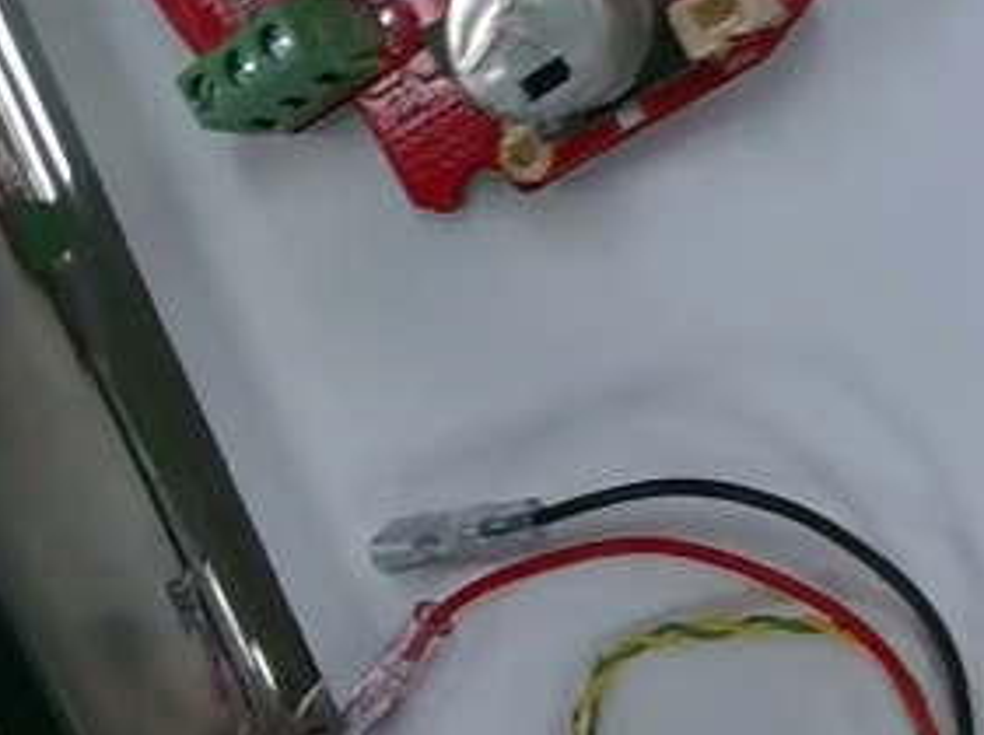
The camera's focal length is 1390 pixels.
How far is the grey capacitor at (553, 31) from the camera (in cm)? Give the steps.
Physical size ~ 2.0 cm
Endpoints: (446, 31), (653, 31)
Size in pixels = 653 - 446 = 207 px
Depth = focal length * physical size / size in pixels = 1390 * 2.0 / 207 = 13.4 cm
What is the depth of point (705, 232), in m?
0.149
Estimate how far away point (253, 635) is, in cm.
17.1
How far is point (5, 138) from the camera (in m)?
0.162
